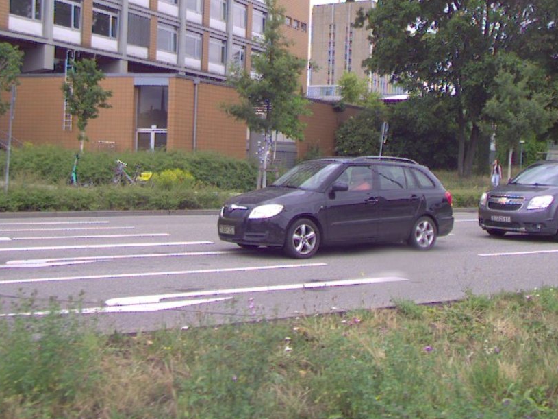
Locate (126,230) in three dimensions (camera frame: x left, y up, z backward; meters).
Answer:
(2.83, -0.36, -12.30)

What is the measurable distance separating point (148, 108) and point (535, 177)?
24.7 meters

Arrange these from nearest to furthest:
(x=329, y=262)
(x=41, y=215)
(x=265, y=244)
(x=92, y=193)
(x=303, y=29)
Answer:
1. (x=329, y=262)
2. (x=265, y=244)
3. (x=41, y=215)
4. (x=92, y=193)
5. (x=303, y=29)

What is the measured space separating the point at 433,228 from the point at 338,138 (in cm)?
3541

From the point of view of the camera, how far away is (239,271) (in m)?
7.91

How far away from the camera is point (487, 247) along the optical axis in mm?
11175

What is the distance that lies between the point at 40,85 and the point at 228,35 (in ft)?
81.2

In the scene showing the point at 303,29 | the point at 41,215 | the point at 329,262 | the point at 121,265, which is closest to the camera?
the point at 121,265

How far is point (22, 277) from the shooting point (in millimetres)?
7169

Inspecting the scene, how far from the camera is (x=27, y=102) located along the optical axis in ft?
119

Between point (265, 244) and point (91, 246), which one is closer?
point (91, 246)

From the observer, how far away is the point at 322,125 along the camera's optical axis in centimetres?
4605

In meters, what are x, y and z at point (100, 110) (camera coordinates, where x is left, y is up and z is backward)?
(9.37, 4.99, -34.48)

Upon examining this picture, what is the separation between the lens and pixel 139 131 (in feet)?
114

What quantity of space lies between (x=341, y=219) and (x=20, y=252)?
467 centimetres

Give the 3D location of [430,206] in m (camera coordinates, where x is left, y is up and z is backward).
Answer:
(-2.47, 0.06, -11.42)

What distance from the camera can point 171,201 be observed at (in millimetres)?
18243

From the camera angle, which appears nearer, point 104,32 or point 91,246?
point 91,246

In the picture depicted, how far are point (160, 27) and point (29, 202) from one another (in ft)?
127

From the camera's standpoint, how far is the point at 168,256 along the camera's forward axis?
900 centimetres

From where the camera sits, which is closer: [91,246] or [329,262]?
[329,262]

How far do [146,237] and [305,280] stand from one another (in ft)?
14.9

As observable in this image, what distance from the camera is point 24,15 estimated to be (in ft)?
128
